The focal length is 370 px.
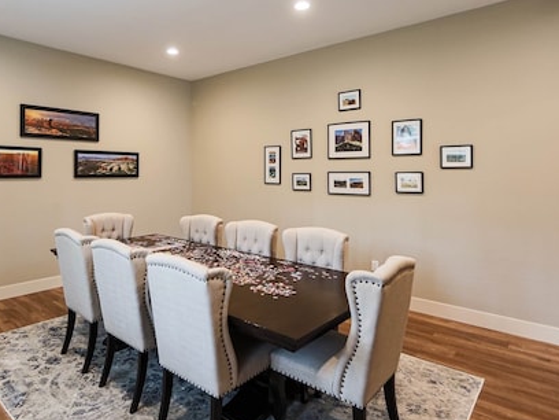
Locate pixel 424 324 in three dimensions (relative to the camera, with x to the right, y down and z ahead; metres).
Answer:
(1.32, 1.07, 3.82)

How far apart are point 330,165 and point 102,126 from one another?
3043 mm

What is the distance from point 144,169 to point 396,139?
343 centimetres

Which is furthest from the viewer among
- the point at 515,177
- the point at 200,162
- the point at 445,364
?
the point at 200,162

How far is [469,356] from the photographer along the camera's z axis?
322 cm

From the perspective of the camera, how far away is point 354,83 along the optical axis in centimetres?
435

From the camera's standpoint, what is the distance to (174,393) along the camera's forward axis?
2435 mm

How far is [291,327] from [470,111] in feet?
9.89

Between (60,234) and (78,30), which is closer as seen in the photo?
(60,234)

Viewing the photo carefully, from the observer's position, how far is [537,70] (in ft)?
11.4

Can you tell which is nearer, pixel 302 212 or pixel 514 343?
pixel 514 343

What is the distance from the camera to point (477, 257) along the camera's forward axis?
3.83 m

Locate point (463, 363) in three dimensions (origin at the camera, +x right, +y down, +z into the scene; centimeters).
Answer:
(135, 114, 310)

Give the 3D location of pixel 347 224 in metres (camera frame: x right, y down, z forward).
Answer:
(0.75, 0.16, 4.52)

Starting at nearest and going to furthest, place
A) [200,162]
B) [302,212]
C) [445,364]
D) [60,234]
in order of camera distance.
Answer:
[60,234] → [445,364] → [302,212] → [200,162]

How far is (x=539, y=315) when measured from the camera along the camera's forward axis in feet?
11.8

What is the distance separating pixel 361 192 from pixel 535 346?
1.99 m

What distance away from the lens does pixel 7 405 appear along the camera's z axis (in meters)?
2.13

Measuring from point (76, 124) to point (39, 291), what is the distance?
6.94 ft

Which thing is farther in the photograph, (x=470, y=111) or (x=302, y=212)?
(x=302, y=212)

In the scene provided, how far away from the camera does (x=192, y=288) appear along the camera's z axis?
170cm

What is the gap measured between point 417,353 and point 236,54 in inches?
150

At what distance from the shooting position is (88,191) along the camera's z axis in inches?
182
